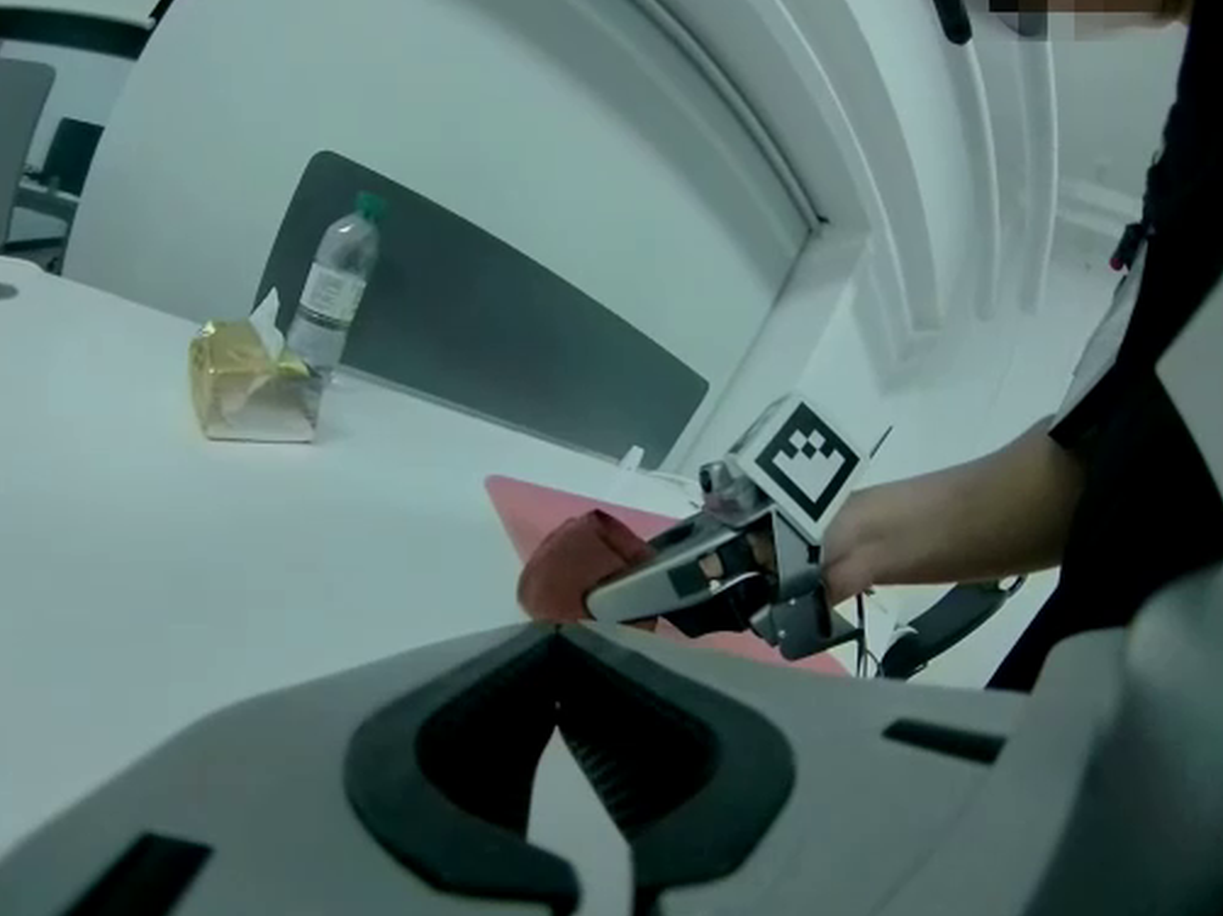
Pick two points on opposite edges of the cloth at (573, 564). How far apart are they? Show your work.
Actual size ≈ 4.6 cm
Endpoints: (545, 536), (596, 588)
Size in pixels = √((596 - 545)² + (588 - 536)²) = 73 px
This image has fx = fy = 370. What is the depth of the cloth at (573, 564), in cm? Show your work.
Depth = focal length × actual size / size in pixels = 370 × 4.6 / 73 = 23.3 cm
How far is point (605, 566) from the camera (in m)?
0.222
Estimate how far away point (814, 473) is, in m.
0.184
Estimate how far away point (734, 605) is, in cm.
22.1
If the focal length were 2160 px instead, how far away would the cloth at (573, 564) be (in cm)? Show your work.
Depth = focal length × actual size / size in pixels = 2160 × 4.6 / 73 = 136.1 cm
